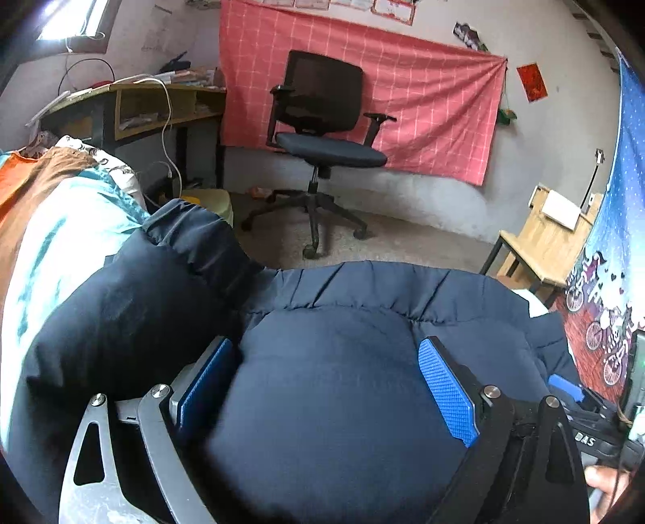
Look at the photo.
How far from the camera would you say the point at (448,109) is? The point at (448,109) sits about 4.0 feet away.
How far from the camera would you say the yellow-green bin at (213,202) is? 2.3 feet from the camera.
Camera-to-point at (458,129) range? 4.4 feet or so.
